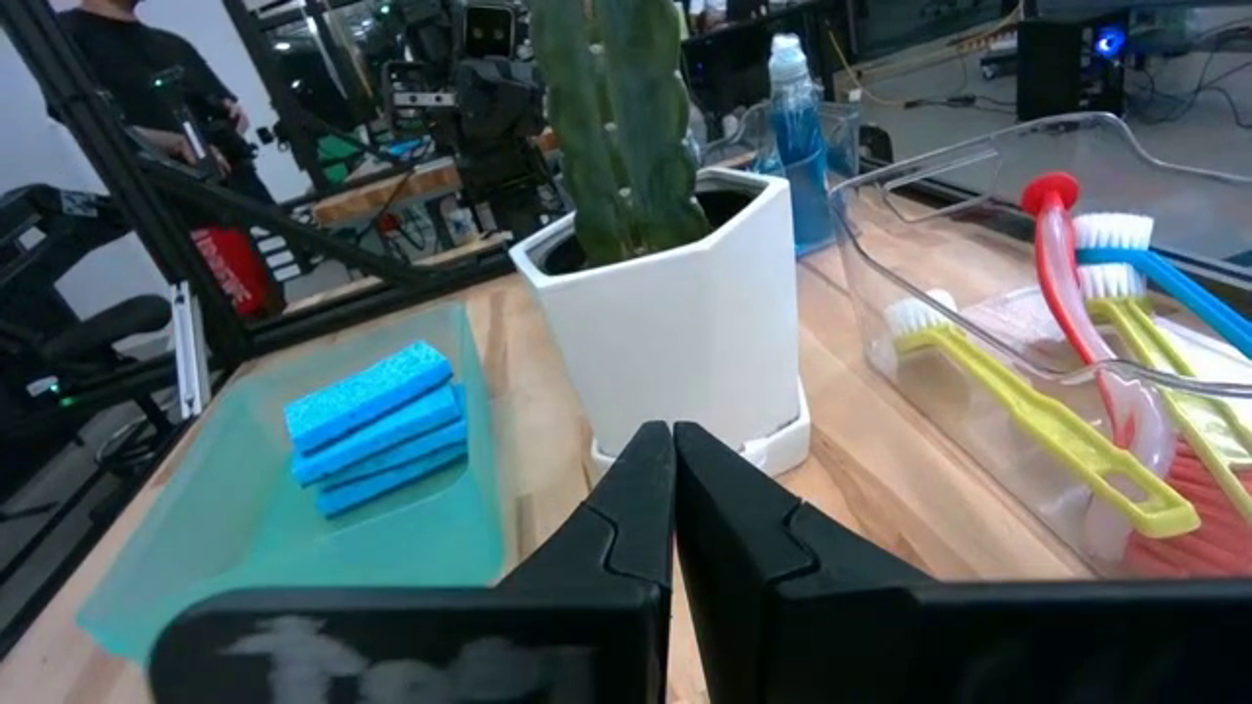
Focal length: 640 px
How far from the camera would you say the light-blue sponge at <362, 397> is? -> Roughly 40.9 cm.
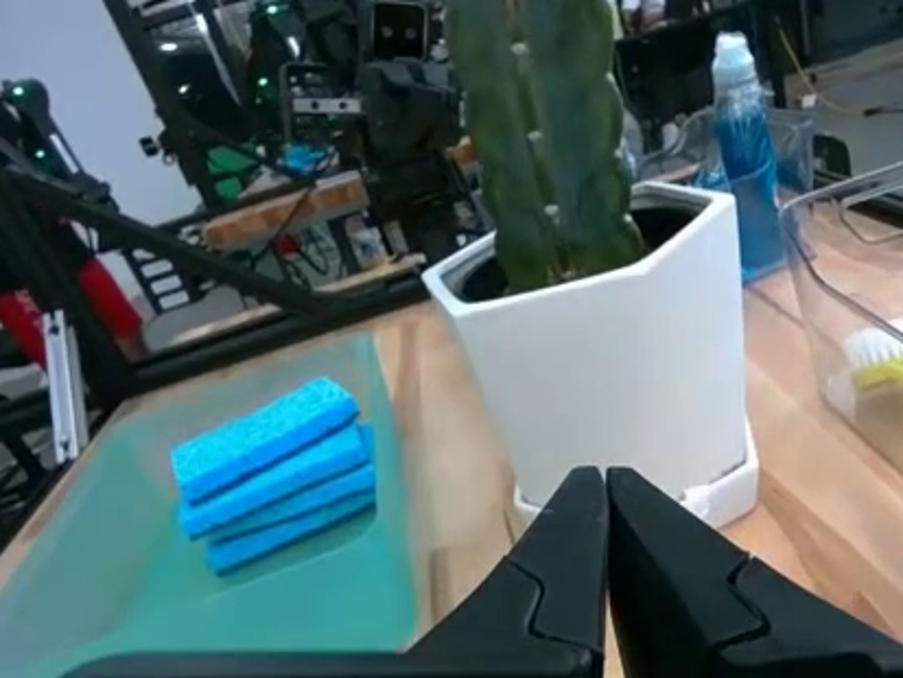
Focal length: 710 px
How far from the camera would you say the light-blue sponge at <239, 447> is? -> Roughly 40.6 cm.
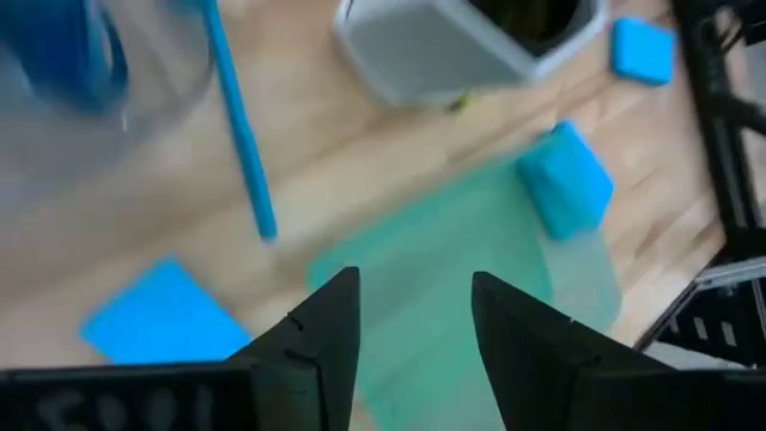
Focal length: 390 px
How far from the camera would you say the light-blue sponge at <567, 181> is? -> Roughly 37.9 cm.
